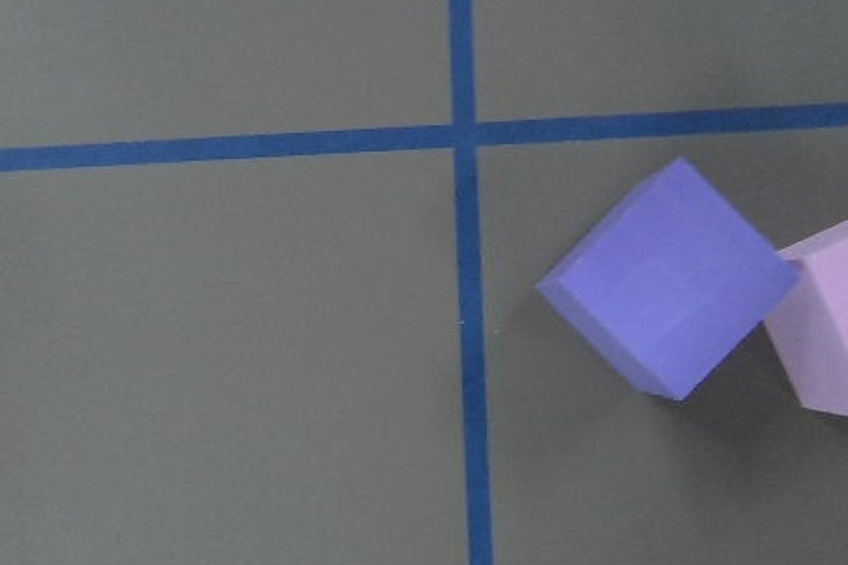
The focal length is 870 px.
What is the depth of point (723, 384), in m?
0.363
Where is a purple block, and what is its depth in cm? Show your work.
Location: (672, 279)
Edges: (605, 218), (732, 345)
Span in the image = √((732 − 605)² + (345 − 218)²) = 180 px
True span ≈ 6.2 cm
Depth = focal length × true span ÷ span in the image = 870 × 6.2 ÷ 180 = 30.0 cm
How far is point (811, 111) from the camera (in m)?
0.366
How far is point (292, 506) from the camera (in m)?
0.370
